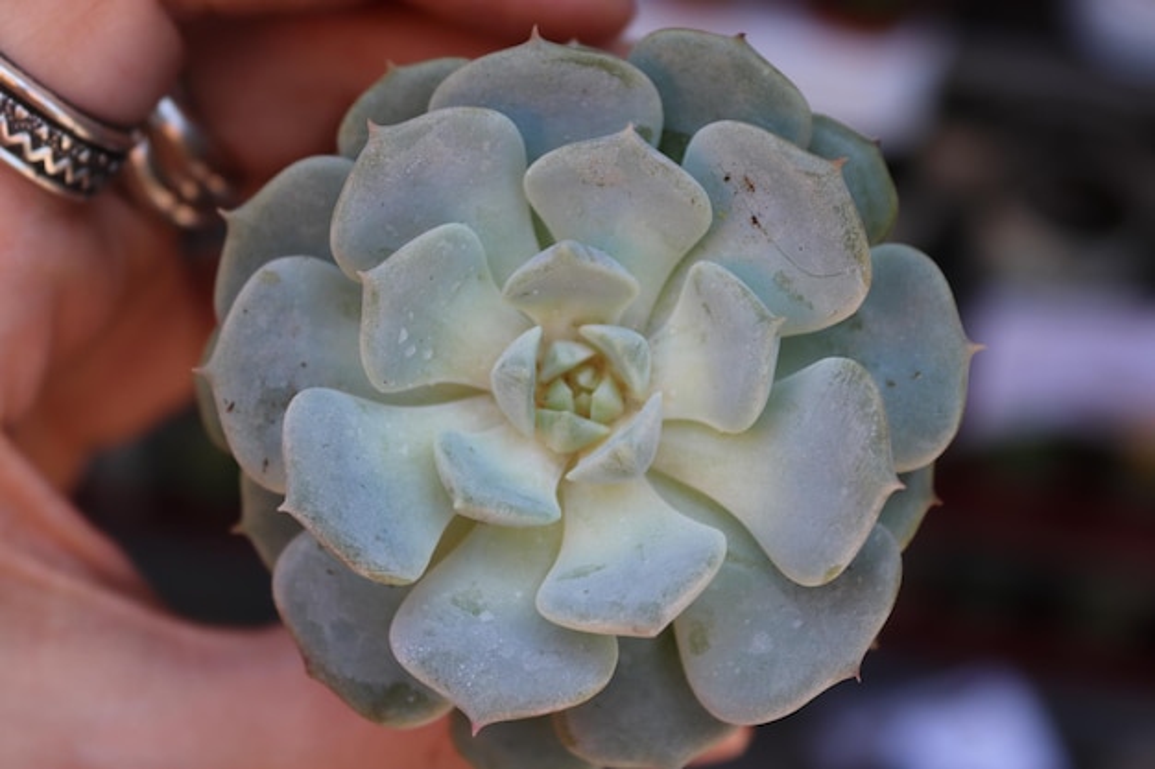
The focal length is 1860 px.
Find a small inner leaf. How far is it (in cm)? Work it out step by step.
Pixel: (622, 209)
Edge pixels: (550, 153), (683, 255)
Apparent size = √((683 - 550)² + (255 - 153)²) = 168 px
Real size ≈ 1.7 cm
Distance = focal length × real size / apparent size = 1860 × 1.7 / 168 = 18.8 cm
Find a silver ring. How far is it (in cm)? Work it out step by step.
Pixel: (179, 170)
Edge pixels: (152, 115), (207, 225)
Apparent size = √((207 - 152)² + (225 - 115)²) = 123 px
Real size ≈ 1.7 cm
Distance = focal length × real size / apparent size = 1860 × 1.7 / 123 = 25.7 cm
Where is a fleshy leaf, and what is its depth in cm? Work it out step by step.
Pixel: (779, 626)
Edge pixels: (685, 666), (899, 576)
Apparent size = √((899 - 685)² + (666 - 576)²) = 232 px
Real size ≈ 2.4 cm
Distance = focal length × real size / apparent size = 1860 × 2.4 / 232 = 19.2 cm
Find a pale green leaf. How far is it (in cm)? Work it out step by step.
Pixel: (797, 469)
Edge pixels: (659, 471), (890, 454)
Apparent size = √((890 - 659)² + (471 - 454)²) = 232 px
Real size ≈ 2.4 cm
Distance = focal length × real size / apparent size = 1860 × 2.4 / 232 = 19.2 cm
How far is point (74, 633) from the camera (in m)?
0.221
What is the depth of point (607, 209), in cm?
19.4
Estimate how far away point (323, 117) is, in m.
0.260
